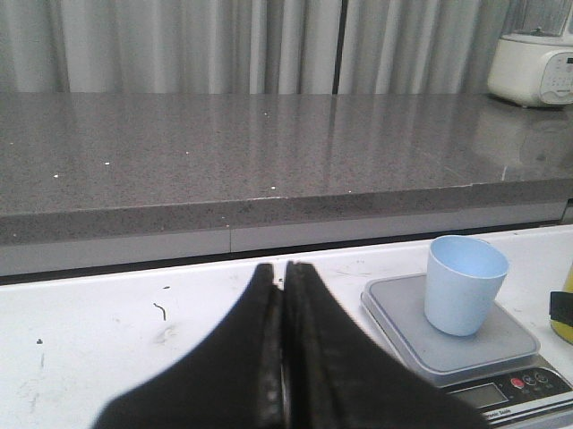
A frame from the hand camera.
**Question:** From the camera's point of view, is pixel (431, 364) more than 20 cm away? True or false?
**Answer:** true

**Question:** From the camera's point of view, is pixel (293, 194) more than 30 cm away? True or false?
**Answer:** true

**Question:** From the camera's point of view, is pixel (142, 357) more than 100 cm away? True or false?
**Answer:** false

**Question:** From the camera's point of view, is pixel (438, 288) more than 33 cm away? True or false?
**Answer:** true

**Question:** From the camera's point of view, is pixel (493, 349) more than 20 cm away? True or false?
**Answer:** true

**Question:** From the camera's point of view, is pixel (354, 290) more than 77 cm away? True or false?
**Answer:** false

